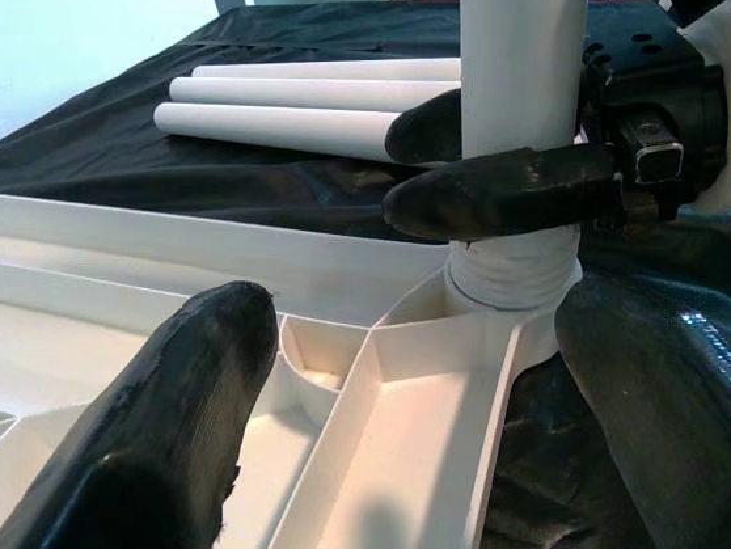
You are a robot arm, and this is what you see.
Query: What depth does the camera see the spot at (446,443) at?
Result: 19.2 cm
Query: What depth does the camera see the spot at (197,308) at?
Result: 8.2 cm
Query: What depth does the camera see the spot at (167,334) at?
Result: 7.4 cm
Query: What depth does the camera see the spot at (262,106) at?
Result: 38.2 cm
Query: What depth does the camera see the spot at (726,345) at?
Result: 6.7 cm
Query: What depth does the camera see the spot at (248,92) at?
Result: 41.4 cm
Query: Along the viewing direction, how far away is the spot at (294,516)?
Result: 16.5 cm
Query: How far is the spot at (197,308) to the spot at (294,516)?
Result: 10.8 cm
